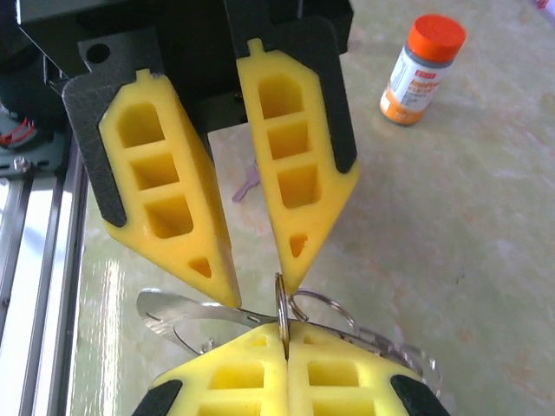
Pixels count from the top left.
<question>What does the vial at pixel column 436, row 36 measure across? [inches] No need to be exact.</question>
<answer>Around 2 inches.</answer>
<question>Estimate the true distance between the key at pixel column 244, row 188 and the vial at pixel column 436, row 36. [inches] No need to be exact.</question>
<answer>Around 9 inches.</answer>
